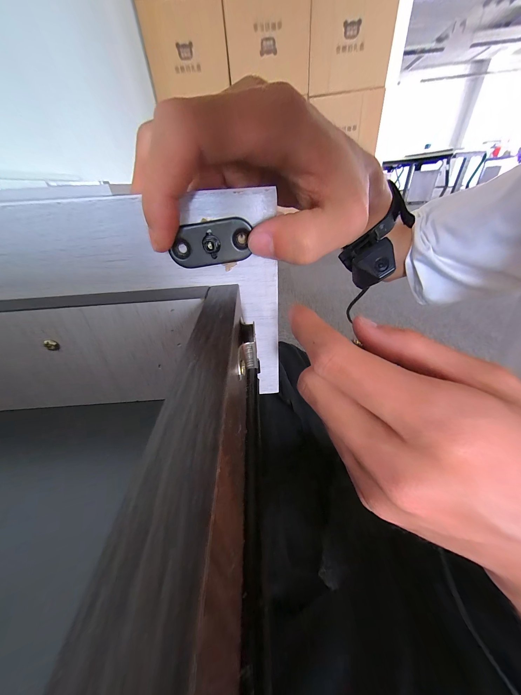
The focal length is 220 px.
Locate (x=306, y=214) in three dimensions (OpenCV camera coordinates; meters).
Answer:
(0.020, -0.057, 0.095)

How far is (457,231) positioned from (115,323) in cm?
33.5

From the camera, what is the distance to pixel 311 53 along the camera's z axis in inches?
59.42

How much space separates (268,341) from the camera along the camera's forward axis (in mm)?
146

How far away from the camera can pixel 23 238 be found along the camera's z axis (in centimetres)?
10.6

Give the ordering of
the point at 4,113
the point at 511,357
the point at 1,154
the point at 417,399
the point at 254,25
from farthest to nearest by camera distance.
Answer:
the point at 254,25 → the point at 1,154 → the point at 4,113 → the point at 511,357 → the point at 417,399

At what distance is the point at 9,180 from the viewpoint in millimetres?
740

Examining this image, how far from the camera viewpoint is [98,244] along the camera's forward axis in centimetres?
10.9

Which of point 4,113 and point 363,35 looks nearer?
point 4,113

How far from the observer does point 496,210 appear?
213mm

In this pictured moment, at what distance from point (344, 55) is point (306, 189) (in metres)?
2.55

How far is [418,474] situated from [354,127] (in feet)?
8.66

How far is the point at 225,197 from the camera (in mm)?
100

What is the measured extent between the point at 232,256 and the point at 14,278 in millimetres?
114

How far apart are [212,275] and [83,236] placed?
0.203 ft

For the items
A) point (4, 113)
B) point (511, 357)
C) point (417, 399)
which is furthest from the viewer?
point (4, 113)

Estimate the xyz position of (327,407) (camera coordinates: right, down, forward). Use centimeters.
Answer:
(2.9, 2.6, 9.7)

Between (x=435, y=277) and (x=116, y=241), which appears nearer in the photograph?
(x=116, y=241)

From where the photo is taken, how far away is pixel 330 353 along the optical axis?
0.09m

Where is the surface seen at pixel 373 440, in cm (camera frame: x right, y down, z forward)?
(4.2, 3.4, 8.2)

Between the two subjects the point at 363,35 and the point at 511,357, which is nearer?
the point at 511,357

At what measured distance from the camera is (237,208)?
103 millimetres

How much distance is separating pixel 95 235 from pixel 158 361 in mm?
69
